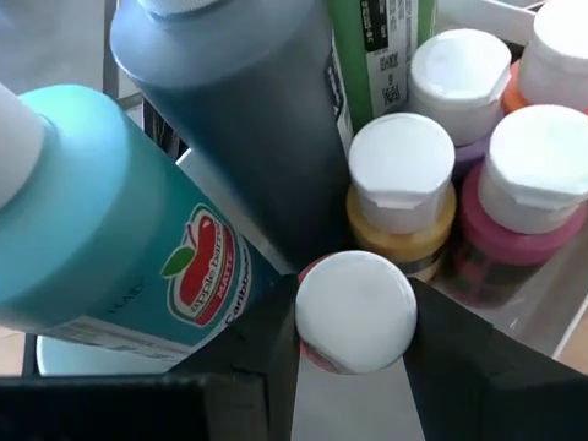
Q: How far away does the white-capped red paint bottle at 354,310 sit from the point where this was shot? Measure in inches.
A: 3.4 inches or so.
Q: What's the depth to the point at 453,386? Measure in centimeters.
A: It's about 6.8 centimeters away.
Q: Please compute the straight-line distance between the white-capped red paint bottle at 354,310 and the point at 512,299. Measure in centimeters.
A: Just about 11.7 centimeters.
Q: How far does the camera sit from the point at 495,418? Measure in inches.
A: Around 2.2 inches.
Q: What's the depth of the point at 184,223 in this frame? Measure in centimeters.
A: Close to 8.8 centimeters.
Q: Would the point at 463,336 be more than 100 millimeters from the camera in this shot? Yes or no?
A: No
